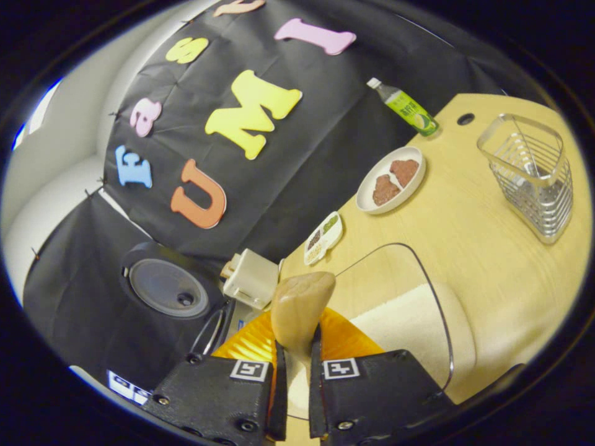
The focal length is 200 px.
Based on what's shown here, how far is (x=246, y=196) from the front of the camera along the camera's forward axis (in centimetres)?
79.4

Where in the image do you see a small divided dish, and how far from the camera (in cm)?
(324, 230), 59.7 cm

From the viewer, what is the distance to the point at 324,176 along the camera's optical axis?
705 mm

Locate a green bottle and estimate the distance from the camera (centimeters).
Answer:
[405, 107], 32.6 centimeters

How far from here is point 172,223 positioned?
919 millimetres

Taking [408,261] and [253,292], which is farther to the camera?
[253,292]

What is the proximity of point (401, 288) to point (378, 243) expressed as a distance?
13.9 cm

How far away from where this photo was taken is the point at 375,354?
6.6cm

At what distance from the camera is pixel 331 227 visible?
568mm

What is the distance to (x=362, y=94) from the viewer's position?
50.3cm

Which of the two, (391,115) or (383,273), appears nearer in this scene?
(383,273)

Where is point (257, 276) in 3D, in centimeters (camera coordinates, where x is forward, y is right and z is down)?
(62.6, -13.1, 20.0)

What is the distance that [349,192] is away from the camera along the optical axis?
0.720 meters

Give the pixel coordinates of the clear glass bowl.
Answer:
(418, 310)

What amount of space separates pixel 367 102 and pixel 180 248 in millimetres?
1192

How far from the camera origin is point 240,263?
2.090 ft

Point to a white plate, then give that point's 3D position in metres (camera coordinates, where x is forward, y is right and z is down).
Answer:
[391, 181], at (0.446, 0.233, -0.116)

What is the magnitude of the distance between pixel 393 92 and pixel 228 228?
2.818 ft

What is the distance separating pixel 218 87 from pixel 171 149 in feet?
1.267

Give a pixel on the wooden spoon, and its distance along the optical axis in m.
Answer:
(297, 310), 0.085 m

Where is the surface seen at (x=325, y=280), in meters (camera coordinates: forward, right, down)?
(0.093, 0.014, 0.032)

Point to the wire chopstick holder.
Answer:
(533, 177)

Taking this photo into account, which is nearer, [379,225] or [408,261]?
[408,261]
